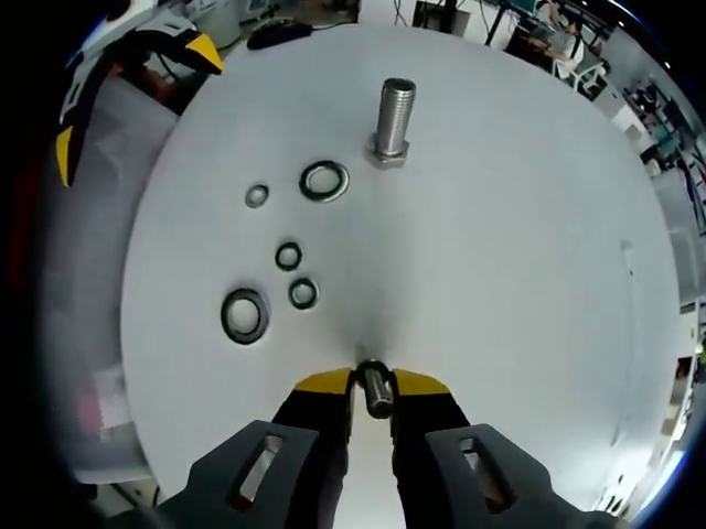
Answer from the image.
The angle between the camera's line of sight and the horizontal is 76°.
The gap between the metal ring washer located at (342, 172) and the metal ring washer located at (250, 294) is 7.0 cm.
